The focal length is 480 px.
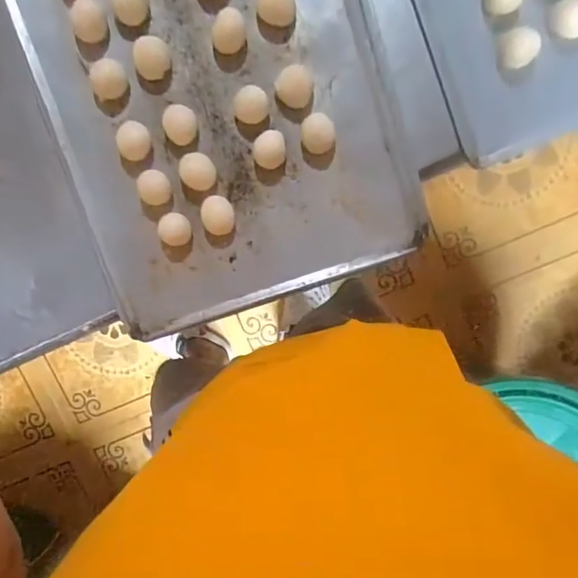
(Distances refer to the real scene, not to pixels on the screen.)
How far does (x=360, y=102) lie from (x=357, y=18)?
0.261 ft

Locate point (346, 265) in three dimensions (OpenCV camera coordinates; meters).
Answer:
(0.060, -0.024, 0.528)

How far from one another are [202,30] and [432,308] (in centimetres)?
110.5

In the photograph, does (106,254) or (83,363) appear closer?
(106,254)

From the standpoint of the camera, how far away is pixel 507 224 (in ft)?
4.483

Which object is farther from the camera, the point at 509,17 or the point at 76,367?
the point at 76,367

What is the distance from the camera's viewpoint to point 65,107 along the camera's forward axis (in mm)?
511

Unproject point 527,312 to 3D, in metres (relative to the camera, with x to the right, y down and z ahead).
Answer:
(0.642, 0.069, 1.360)

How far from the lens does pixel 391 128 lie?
0.517 m

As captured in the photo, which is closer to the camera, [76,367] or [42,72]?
[42,72]

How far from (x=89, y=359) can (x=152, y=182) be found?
1103 mm

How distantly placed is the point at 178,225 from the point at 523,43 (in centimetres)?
39.6

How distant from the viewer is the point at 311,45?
51.6 centimetres

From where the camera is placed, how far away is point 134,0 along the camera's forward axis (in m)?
0.499

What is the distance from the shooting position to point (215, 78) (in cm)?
51.5

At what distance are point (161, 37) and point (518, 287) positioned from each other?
1181 mm

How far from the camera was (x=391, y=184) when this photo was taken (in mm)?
522

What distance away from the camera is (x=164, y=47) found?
19.85 inches

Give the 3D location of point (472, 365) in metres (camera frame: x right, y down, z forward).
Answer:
(0.523, 0.224, 1.409)

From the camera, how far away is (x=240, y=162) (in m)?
0.521

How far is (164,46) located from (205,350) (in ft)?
3.161
